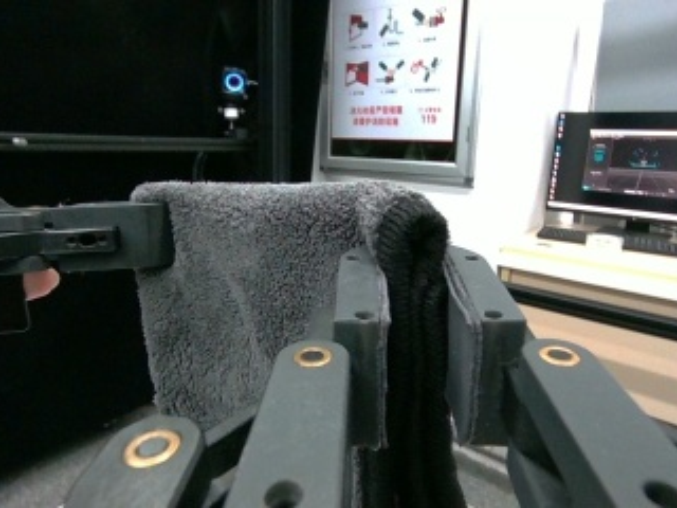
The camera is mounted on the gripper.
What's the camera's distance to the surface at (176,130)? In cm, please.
Approximately 141.2 cm

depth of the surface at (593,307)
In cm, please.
Approximately 96.4 cm

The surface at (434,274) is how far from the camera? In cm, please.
Approximately 9.6 cm

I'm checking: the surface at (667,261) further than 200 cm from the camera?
No

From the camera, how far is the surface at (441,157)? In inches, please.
Approximately 57.2 in

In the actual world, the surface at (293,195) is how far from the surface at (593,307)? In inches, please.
Approximately 39.7 in

